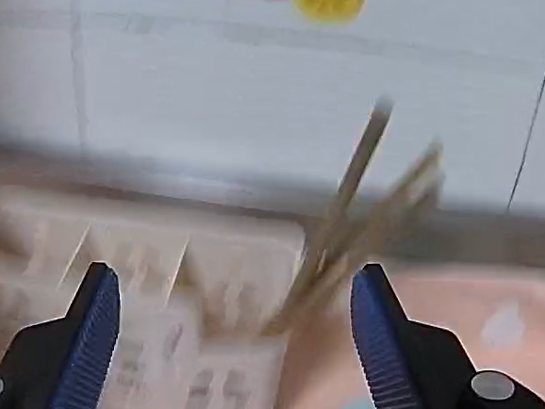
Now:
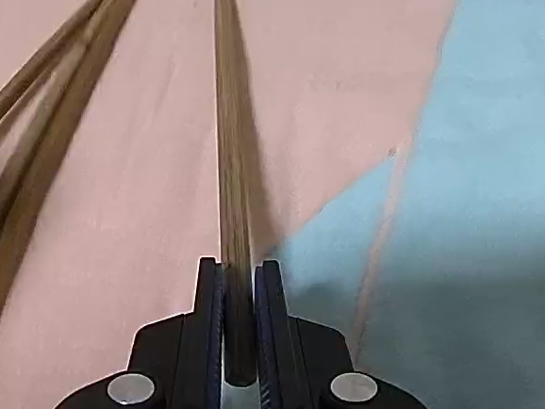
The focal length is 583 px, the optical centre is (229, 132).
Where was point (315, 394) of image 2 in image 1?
out of view
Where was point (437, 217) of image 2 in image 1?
out of view
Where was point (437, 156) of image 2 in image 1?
out of view
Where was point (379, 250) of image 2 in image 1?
out of view
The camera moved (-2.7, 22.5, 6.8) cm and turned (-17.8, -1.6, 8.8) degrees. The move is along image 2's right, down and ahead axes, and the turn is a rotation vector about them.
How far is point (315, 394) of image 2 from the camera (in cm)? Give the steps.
Match in image 1: out of view, so can't triangulate
Estimated depth ≈ 8.1 cm
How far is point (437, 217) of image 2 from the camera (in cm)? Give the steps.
Match in image 1: out of view, so can't triangulate
Estimated depth ≈ 17.0 cm
